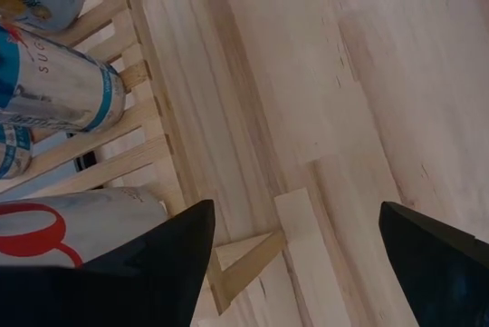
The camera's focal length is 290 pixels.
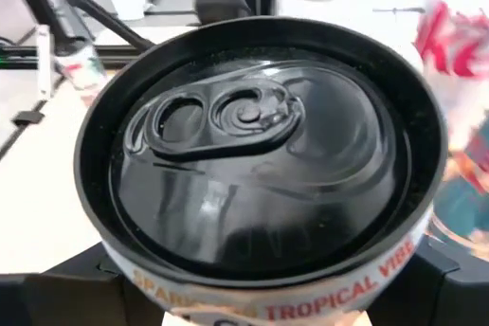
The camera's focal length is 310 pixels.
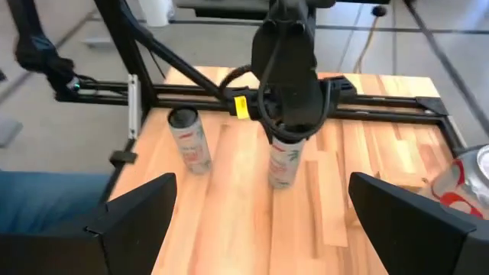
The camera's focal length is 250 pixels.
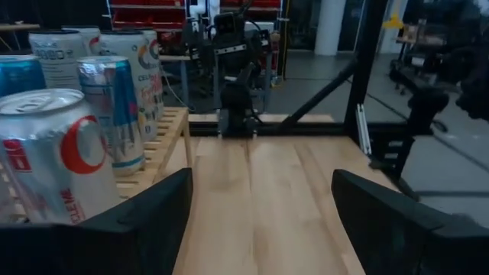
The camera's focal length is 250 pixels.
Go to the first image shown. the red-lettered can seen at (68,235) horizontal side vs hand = left
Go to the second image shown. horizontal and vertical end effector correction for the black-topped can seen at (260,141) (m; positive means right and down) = (-0.004, -0.035)
